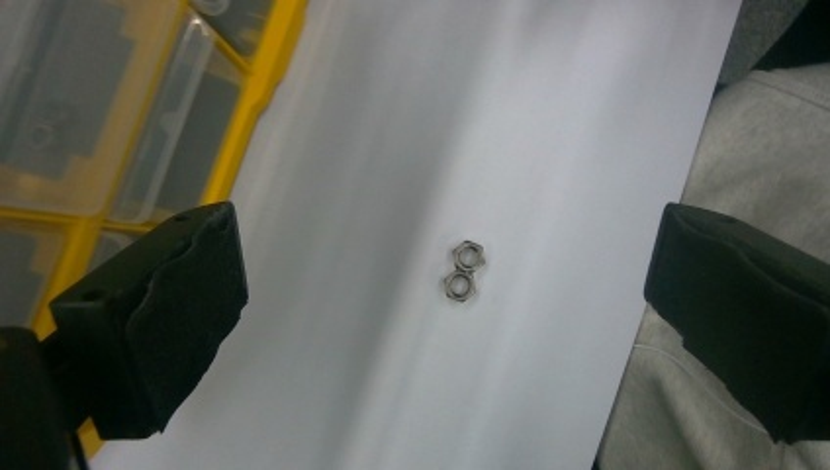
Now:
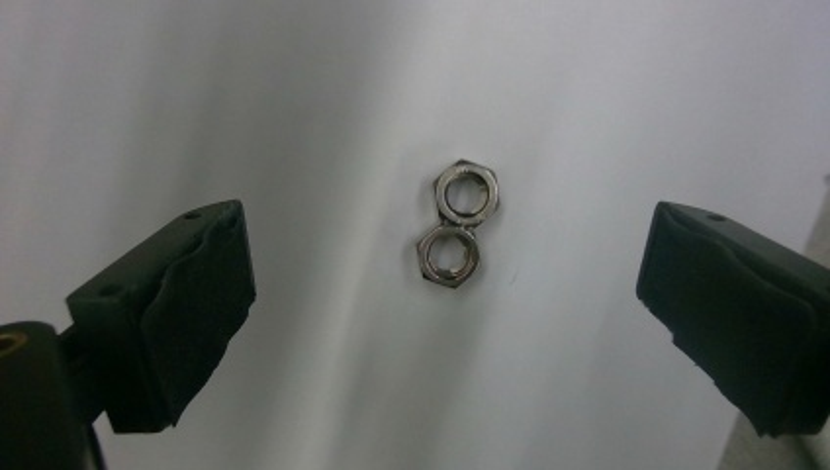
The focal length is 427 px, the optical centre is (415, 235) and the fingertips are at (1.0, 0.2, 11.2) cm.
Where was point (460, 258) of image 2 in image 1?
[466, 287]
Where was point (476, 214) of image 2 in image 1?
[473, 266]
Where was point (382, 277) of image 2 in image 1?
[427, 295]
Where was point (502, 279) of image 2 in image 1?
[488, 299]
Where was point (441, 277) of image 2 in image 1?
[456, 296]
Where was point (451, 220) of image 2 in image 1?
[461, 268]
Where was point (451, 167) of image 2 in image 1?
[462, 243]
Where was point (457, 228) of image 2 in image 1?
[463, 272]
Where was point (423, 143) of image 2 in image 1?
[449, 231]
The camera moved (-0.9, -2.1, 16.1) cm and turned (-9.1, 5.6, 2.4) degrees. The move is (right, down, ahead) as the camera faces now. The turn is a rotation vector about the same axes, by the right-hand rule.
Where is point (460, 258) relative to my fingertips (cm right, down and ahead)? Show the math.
Match in image 1: (466, 287)
Lens distortion: small
With the camera's turn undone = (466, 287) rotated by (9.1, -5.6, -2.4) degrees = (424, 217)
Shift in y = 217 − 258 = -41 px
Pixels from centre = 217 − 235 = -18 px
Depth = (focal length × move down − pixels from centre × move ahead) / shift = (427 × (-2.1) − (-18) × 16.1) / (-41) = (-896.7 − (-289.8)) / (-41) = -606.9 / (-41) = 14.8 cm
Right of the camera = (x − centre x) × depth / focal length = (460 − 415) × 14.8 / 427 = 1.6 cm
Down from the camera = (y − centre y) × depth / focal length = (258 − 235) × 14.8 / 427 = 0.8 cm
Offset = (right, down, depth) − fingertips = (1.6, 0.8, 14.8) − (1.0, 0.2, 11.2) = (0.6, 0.6, 3.6) cm
If I closed now, would that point be between the fingertips? no
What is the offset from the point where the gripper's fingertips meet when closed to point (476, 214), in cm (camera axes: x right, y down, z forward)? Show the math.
Match in image 1: (473, 266)
Lens distortion: small
With the camera's turn undone = (473, 266) rotated by (9.1, -5.6, -2.4) degrees = (431, 196)
Shift in x = 431 − 476 = -45 px
Pixels from centre = 431 − 415 = 16 px
Depth = (focal length × move right − pixels from centre × move ahead) / shift = (427 × (-0.9) − 16 × 16.1) / (-45) = (-384.3 − 257.6) / (-45) = -641.9 / (-45) = 14.3 cm
Right of the camera = (x − centre x) × depth / focal length = (476 − 415) × 14.3 / 427 = 2.0 cm
Down from the camera = (y − centre y) × depth / focal length = (214 − 235) × 14.3 / 427 = -0.7 cm
Offset = (right, down, depth) − fingertips = (2.0, -0.7, 14.3) − (1.0, 0.2, 11.2) = (1.0, -0.9, 3.1) cm
If I closed now, would that point be between the fingertips? no
